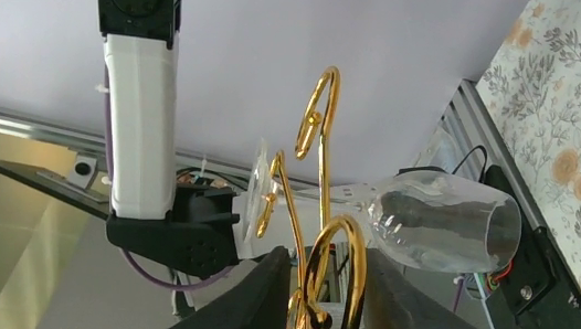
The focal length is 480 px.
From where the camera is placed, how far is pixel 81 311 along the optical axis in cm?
226.0

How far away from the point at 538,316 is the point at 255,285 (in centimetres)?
48.8

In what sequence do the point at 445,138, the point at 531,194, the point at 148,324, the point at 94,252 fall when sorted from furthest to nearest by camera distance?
the point at 94,252, the point at 148,324, the point at 445,138, the point at 531,194

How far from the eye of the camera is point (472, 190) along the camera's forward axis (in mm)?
541

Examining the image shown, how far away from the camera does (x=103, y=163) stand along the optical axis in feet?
2.883

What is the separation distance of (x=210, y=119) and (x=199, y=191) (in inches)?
12.79

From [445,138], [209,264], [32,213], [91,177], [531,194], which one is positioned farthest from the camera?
[32,213]

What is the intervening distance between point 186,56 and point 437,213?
47.2 cm

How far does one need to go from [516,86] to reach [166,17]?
464 mm

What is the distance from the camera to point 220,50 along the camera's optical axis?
76.2 cm

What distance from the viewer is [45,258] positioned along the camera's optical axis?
11.229ft

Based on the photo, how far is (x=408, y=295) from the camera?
0.096 meters

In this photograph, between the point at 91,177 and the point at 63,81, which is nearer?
the point at 63,81

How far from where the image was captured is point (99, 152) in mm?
869

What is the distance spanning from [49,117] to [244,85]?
34.4cm

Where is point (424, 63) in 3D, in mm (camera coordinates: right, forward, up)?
(217, 765, 162)

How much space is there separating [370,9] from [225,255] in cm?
43.1

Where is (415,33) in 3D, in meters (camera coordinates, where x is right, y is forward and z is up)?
(0.194, 0.736, 0.201)

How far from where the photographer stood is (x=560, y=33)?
568 millimetres

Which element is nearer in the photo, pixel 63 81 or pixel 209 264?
pixel 209 264

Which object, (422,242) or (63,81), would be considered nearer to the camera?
(422,242)

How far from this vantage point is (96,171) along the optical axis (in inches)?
34.42

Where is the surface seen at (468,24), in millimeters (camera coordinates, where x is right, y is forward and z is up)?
(273, 723, 213)
